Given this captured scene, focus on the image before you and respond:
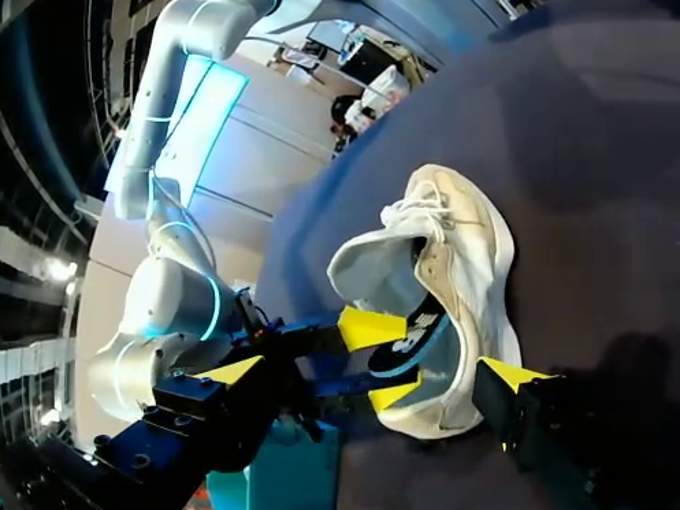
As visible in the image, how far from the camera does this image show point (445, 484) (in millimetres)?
210

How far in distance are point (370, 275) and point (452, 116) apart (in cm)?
32.5

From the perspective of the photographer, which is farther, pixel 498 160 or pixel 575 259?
pixel 498 160

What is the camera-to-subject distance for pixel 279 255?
0.913m

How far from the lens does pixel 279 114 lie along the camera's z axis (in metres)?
2.580

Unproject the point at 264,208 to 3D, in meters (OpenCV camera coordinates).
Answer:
(-0.631, -0.383, 2.336)

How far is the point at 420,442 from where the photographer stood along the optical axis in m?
0.260

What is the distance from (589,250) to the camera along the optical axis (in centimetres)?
17.8

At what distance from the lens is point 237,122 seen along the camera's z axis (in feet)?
7.655

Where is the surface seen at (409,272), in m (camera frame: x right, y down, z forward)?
(0.056, 0.014, 0.229)

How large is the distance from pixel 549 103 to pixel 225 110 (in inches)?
74.44

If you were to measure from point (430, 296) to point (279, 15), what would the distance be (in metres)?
0.788

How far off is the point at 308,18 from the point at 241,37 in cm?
26.3

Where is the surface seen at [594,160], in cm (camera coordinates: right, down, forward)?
(23.9, -9.2, 18.4)

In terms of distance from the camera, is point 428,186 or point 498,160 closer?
point 428,186

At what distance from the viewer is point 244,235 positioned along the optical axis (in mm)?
2232

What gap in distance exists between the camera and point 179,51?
39.2 centimetres

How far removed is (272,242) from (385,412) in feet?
3.012

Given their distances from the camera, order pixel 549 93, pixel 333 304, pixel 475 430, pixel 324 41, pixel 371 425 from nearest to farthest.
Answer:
pixel 475 430 → pixel 549 93 → pixel 371 425 → pixel 333 304 → pixel 324 41

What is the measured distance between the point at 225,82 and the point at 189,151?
51.6 cm

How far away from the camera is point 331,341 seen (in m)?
0.179

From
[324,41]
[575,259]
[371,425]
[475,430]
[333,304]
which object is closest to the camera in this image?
[575,259]

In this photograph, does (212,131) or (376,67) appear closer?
(212,131)
